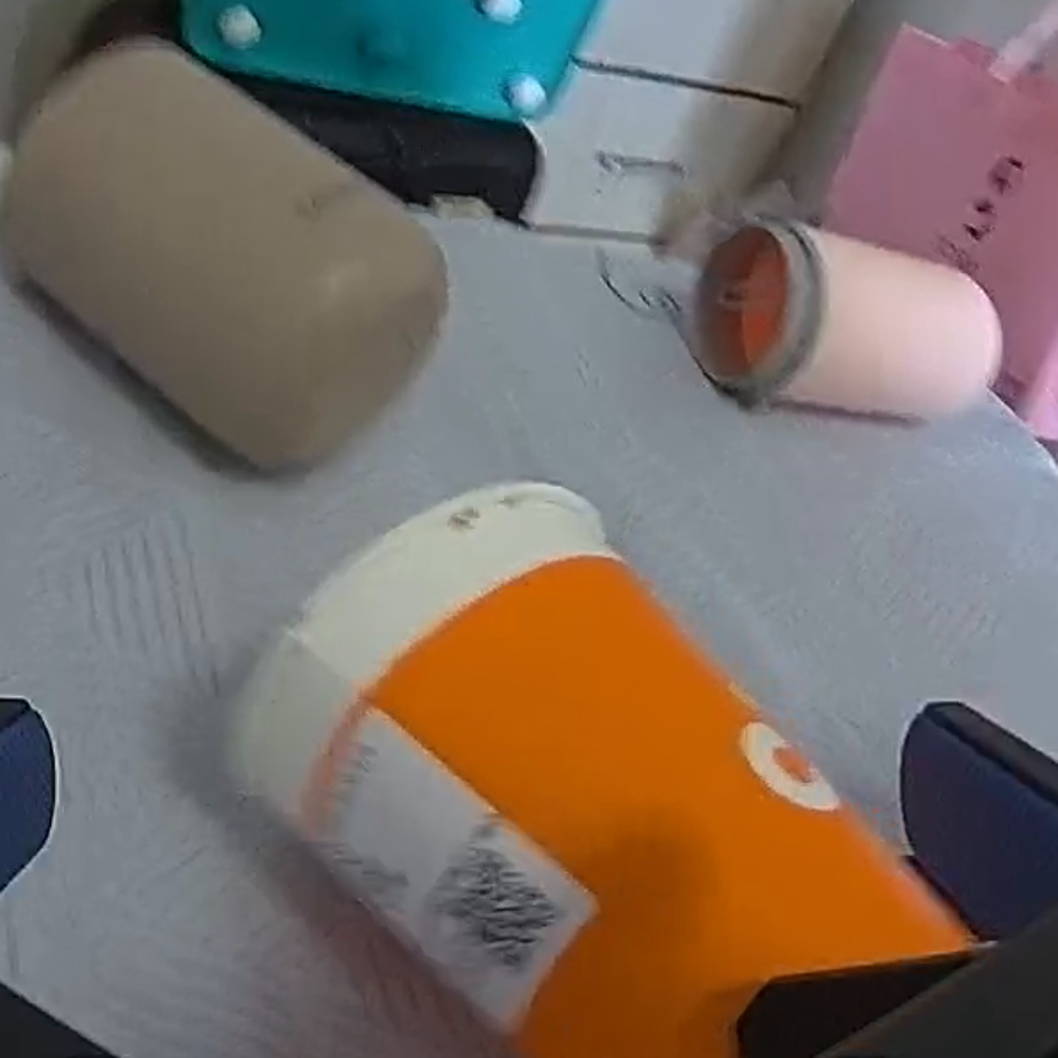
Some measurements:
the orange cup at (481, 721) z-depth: 21 centimeters
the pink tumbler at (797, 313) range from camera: 43 centimeters
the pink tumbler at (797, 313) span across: 6 centimeters
